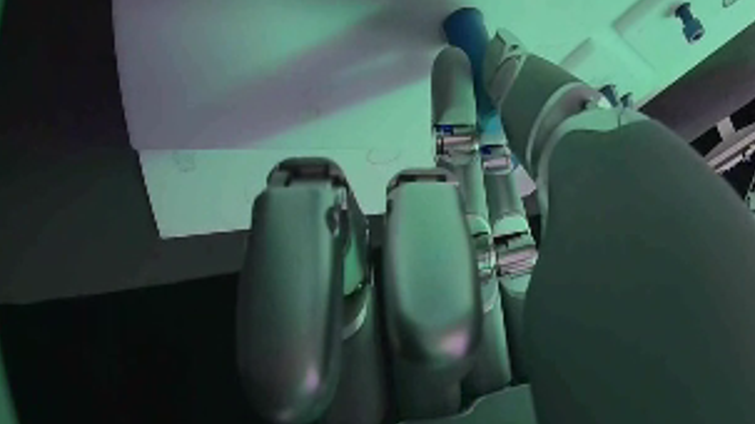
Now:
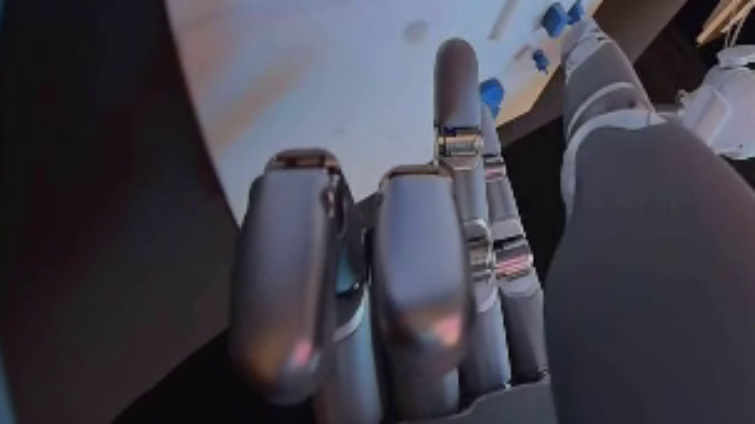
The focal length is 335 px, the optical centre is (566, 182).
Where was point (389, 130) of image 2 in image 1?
[378, 151]
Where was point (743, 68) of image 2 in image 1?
out of view
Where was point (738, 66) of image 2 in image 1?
out of view
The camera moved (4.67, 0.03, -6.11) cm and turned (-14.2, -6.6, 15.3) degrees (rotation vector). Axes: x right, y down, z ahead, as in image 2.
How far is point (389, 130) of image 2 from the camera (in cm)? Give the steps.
Match in image 1: (378, 151)
Lens distortion: too large to triangulate
Estimated depth ≈ 26.0 cm
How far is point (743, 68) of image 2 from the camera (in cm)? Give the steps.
Match in image 1: out of view, so can't triangulate
Estimated depth ≈ 34.5 cm
